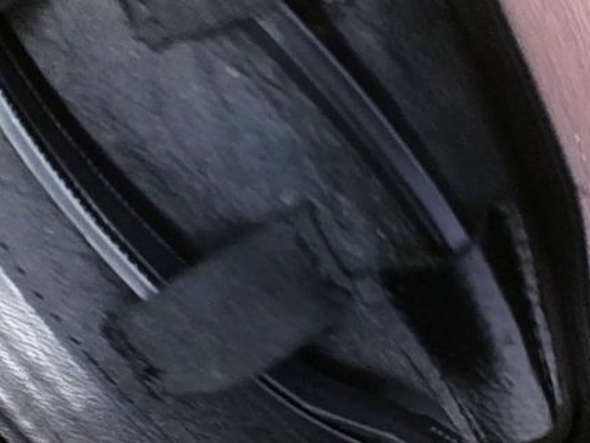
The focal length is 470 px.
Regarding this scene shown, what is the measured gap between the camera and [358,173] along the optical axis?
0.078 m

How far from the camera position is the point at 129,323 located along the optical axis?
7.6 centimetres

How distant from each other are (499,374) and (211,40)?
8.8 cm

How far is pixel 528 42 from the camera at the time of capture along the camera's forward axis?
0.086 meters

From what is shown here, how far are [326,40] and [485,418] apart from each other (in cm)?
8.9

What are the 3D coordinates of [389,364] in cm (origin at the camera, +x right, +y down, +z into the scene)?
(1.9, 2.9, 9.0)

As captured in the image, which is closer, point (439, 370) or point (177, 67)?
point (177, 67)

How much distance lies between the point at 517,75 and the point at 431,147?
0.027m

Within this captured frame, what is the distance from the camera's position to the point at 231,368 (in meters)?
0.075

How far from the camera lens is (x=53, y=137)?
69mm

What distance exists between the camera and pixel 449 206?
8.4 centimetres

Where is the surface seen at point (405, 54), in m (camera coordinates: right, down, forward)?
(0.019, -0.029, 0.077)

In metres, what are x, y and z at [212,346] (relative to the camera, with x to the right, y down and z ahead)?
(-0.014, 0.020, 0.075)

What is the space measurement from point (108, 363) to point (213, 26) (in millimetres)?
61

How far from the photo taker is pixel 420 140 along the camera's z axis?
81 mm

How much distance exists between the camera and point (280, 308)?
3.02 inches

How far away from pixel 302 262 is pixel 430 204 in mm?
25

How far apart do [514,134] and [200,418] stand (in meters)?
0.084

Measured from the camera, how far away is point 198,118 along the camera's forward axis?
7.3cm
